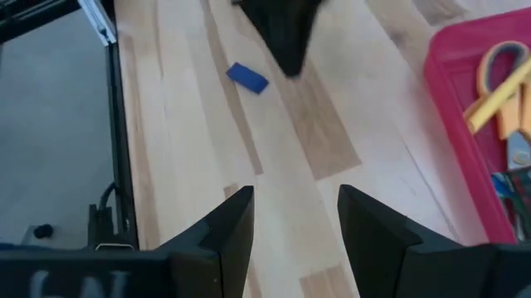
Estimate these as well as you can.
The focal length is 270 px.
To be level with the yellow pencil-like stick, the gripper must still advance 13.3 cm.
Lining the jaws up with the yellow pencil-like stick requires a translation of 18.0 cm to the right and 0.6 cm up.
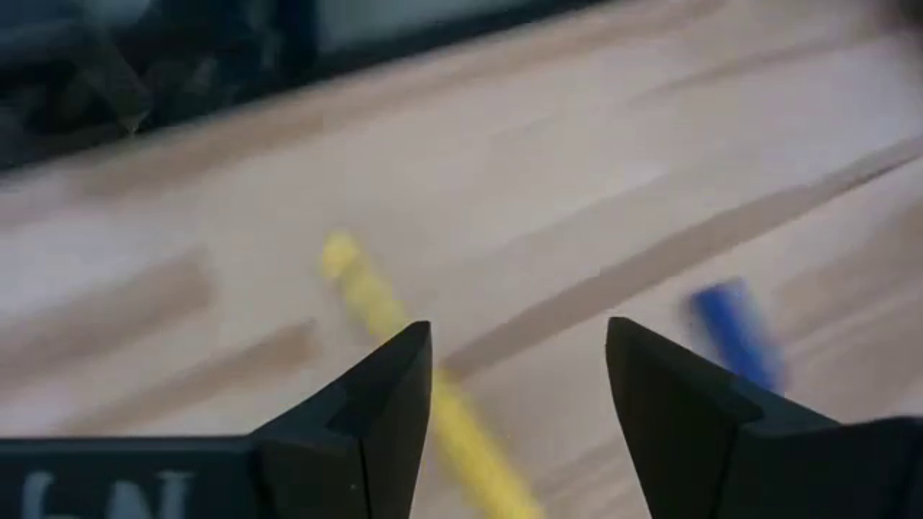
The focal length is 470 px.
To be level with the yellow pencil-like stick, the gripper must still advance 3.2 cm.
